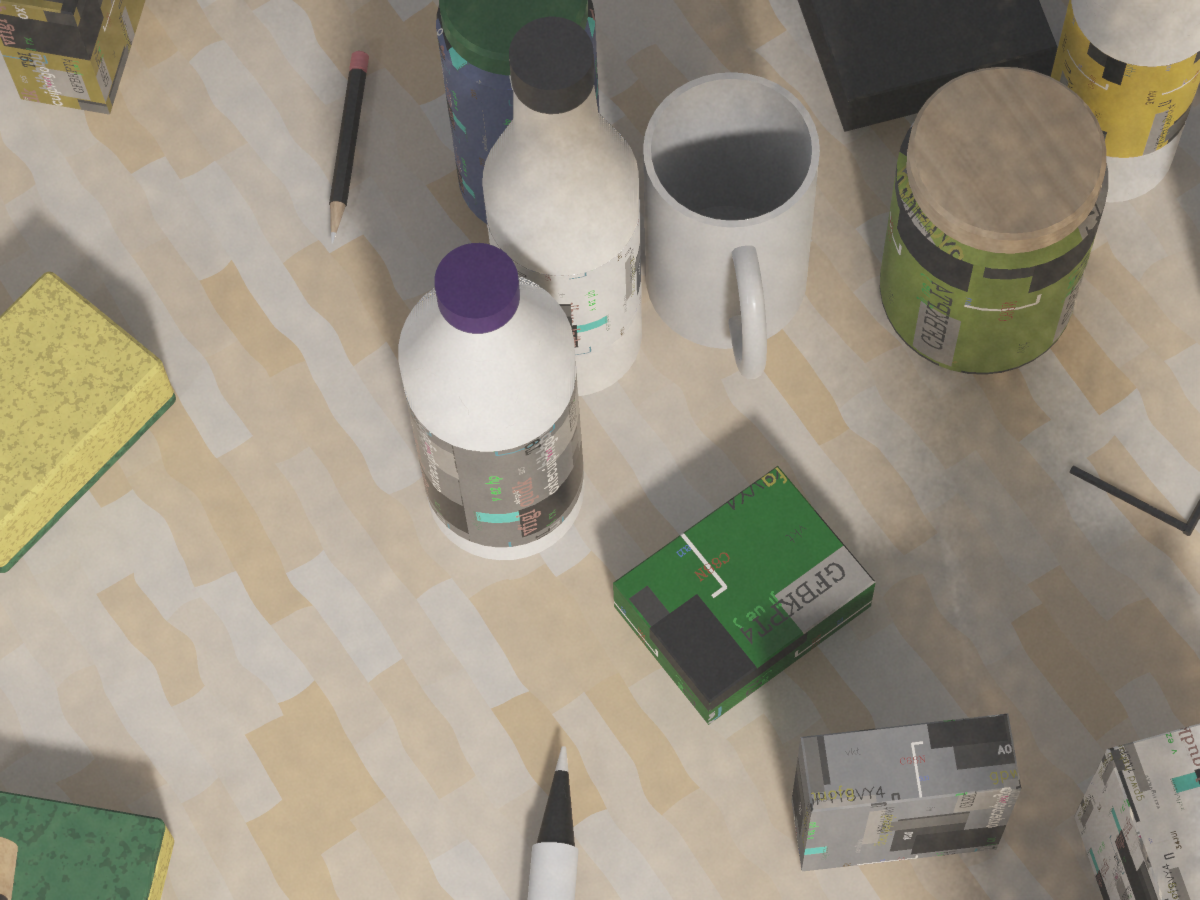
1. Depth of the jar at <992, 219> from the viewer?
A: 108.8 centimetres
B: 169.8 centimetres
A
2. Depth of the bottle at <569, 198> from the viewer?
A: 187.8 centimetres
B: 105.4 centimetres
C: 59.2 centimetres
B
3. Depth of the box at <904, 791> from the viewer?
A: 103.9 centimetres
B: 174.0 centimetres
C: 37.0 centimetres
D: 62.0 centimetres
A
